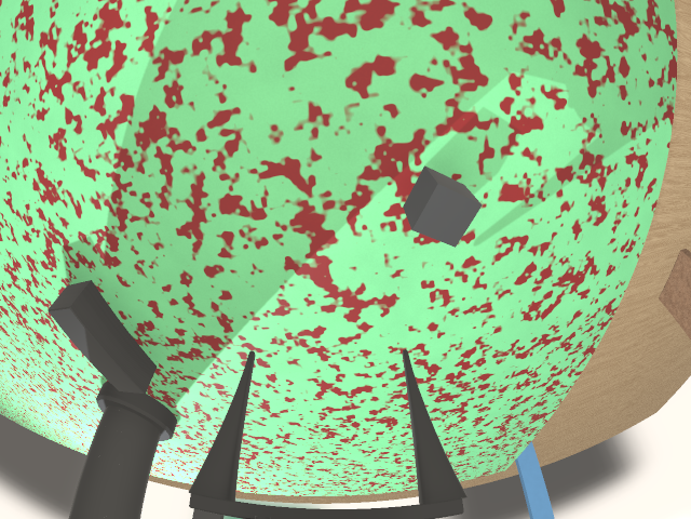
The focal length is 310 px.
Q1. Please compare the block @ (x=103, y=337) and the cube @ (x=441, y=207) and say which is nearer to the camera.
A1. the cube

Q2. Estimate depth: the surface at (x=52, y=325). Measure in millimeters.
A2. 185 millimeters

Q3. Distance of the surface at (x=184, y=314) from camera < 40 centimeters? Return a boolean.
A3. true

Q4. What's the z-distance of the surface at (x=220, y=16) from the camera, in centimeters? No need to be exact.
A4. 8 centimeters

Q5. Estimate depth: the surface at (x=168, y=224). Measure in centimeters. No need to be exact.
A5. 13 centimeters

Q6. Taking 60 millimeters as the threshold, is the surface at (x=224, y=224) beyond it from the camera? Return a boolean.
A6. true

